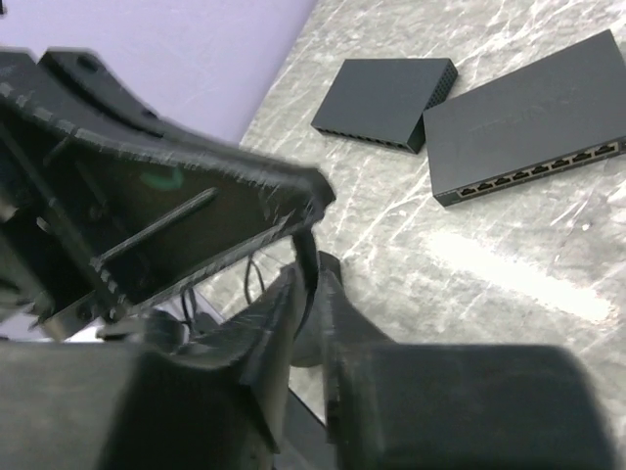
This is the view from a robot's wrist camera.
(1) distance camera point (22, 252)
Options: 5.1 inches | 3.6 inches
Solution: 5.1 inches
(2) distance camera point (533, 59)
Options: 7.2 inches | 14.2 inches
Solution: 14.2 inches
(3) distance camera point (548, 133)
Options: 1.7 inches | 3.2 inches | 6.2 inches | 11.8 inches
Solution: 11.8 inches
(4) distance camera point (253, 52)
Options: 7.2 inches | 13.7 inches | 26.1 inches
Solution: 26.1 inches
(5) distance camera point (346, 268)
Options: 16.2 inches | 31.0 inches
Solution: 16.2 inches
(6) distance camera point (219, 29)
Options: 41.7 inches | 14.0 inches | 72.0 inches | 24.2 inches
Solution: 24.2 inches
